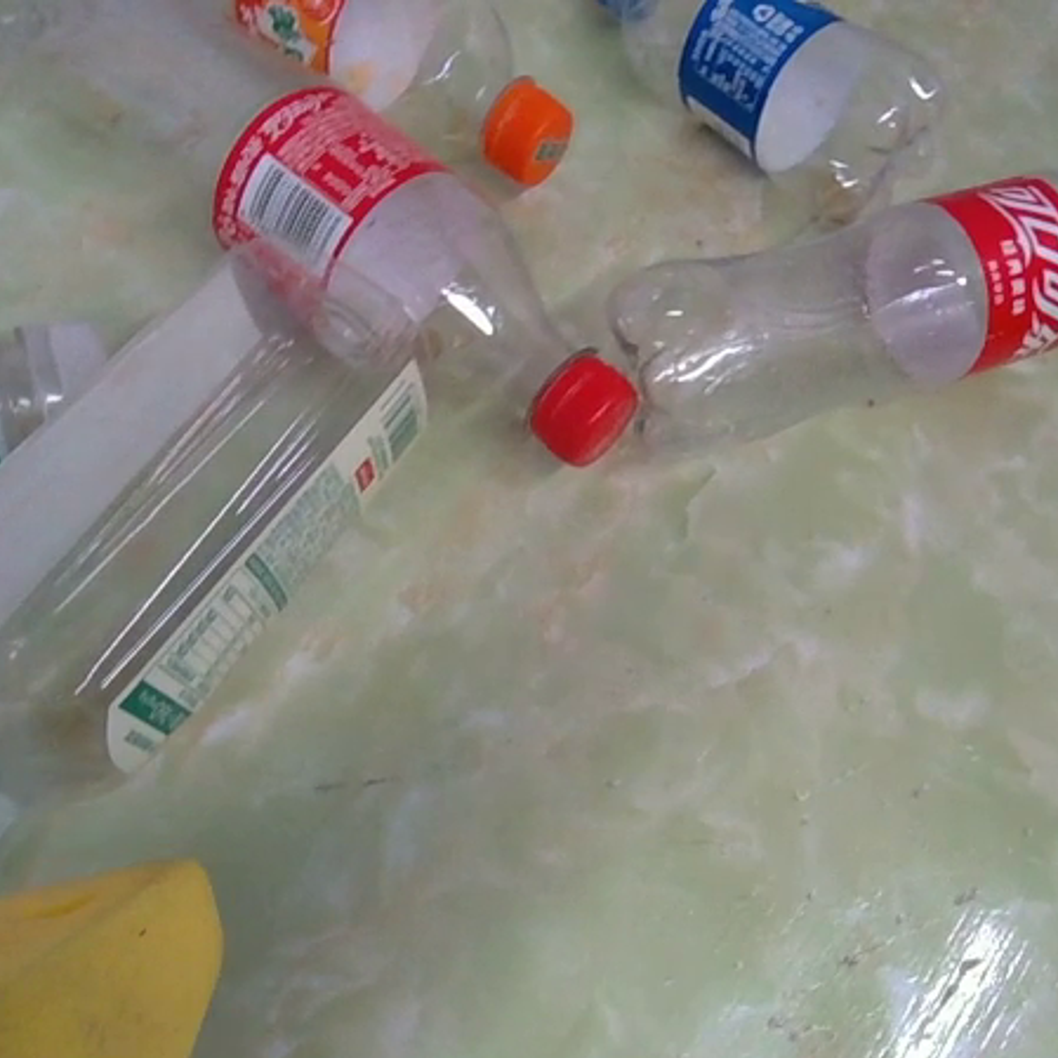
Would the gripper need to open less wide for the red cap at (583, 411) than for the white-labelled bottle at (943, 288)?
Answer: yes
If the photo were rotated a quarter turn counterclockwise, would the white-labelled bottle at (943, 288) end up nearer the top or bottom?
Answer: top
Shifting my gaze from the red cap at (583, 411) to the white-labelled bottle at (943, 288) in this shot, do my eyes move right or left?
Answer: right
